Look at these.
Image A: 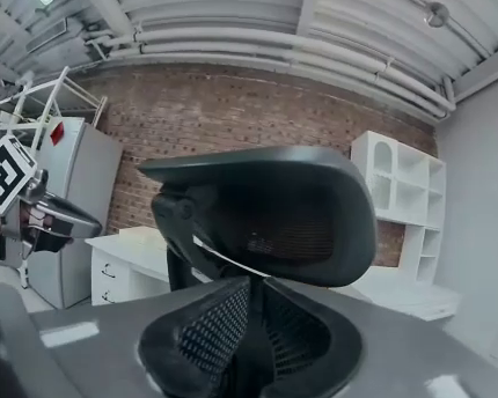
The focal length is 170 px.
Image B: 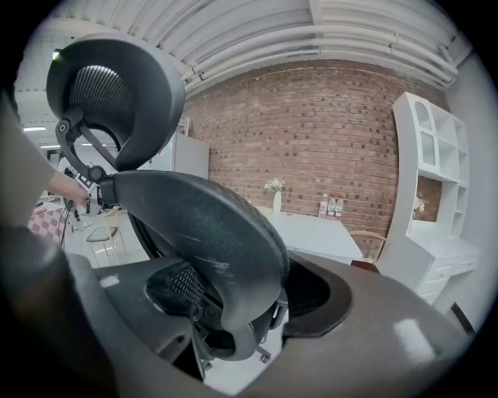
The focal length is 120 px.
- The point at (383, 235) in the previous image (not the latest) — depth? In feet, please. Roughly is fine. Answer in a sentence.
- As far as I can tell, the point at (383, 235) in the previous image (not the latest) is 5 feet from the camera.
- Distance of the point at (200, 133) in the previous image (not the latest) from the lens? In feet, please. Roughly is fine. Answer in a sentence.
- Looking through the camera, the point at (200, 133) in the previous image (not the latest) is about 5 feet away.
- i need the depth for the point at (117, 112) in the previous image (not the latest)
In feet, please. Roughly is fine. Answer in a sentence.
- The camera is separated from the point at (117, 112) in the previous image (not the latest) by 5 feet.
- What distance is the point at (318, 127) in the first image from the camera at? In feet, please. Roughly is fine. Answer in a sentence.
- The camera depth at the point at (318, 127) in the first image is 5 feet.
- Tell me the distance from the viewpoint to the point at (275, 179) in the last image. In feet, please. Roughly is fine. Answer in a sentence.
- The distance from the camera to the point at (275, 179) in the last image is 4 feet.
